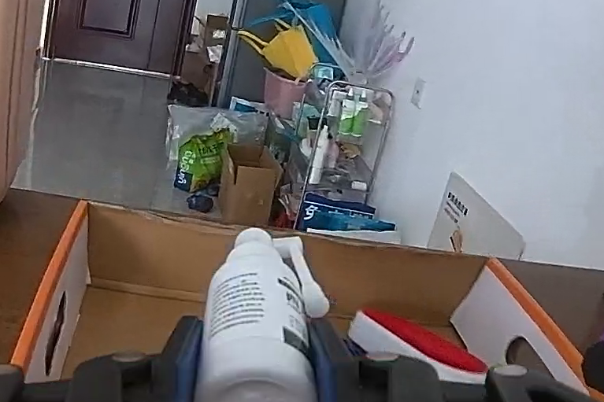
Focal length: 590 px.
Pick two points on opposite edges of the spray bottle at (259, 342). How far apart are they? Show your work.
Physical size ≈ 2.4 cm
Endpoints: (202, 336), (308, 348)
Size in pixels = √((308 − 202)² + (348 − 336)²) = 107 px
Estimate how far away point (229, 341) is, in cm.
12.2
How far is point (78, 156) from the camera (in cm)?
282.1
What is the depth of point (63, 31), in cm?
449.6
